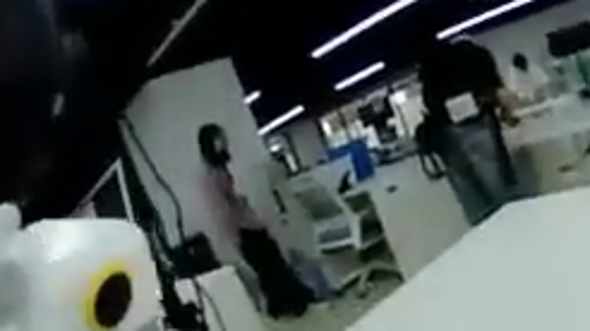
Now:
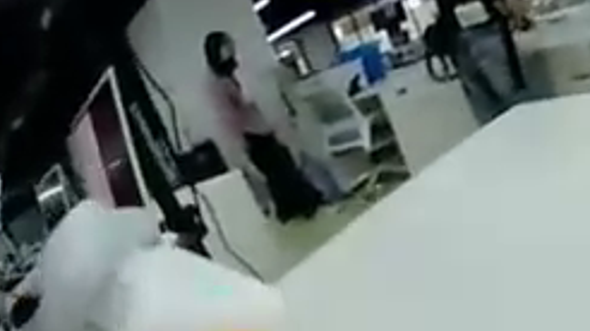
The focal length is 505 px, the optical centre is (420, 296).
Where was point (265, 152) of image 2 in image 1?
[256, 248]
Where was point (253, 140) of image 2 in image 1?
[245, 235]
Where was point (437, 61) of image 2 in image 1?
[426, 158]
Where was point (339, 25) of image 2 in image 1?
[327, 121]
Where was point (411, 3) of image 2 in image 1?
[397, 99]
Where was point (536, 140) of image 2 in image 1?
[528, 235]
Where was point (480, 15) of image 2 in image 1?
[470, 109]
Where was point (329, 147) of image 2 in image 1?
[320, 245]
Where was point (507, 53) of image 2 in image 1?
[496, 148]
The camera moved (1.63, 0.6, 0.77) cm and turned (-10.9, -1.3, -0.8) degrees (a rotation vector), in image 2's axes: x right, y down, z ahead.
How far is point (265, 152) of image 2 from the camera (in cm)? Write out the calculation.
Match in image 1: (256, 248)
Lens distortion: too large to triangulate
Estimated depth ~ 348.2 cm
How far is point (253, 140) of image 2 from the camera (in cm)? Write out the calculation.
Match in image 1: (245, 235)
Lens distortion: too large to triangulate
Estimated depth ~ 346.7 cm
